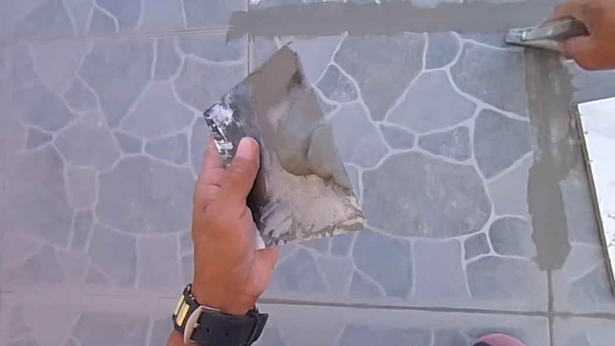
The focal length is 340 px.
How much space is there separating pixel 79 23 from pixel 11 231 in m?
0.35

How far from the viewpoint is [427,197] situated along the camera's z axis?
466 millimetres

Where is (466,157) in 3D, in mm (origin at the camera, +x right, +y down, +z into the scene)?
(216, -21, 461)

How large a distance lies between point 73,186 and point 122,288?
17.6cm

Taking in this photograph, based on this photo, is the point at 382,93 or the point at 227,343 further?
the point at 382,93

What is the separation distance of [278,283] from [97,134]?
358mm

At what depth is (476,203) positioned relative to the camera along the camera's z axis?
0.46 m

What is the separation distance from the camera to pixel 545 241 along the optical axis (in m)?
0.45

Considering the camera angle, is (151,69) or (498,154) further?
(151,69)

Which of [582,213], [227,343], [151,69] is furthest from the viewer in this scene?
[151,69]

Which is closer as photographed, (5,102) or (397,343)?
(397,343)

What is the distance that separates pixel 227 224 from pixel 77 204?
407mm

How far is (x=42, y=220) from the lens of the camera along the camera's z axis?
1.670 ft

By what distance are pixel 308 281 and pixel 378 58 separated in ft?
1.09

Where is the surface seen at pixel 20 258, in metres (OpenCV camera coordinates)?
(-0.453, 0.135, 0.523)

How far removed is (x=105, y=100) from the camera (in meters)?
0.51

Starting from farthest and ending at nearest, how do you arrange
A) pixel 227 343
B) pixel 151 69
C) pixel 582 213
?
pixel 151 69
pixel 582 213
pixel 227 343

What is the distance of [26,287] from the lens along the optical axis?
52.2cm

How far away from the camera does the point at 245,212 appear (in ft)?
0.82

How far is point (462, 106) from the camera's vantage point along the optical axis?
18.23 inches

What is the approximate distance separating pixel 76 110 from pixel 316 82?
1.247 ft

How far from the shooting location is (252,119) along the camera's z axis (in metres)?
0.26

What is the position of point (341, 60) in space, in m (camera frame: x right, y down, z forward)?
(0.049, -0.162, 0.480)
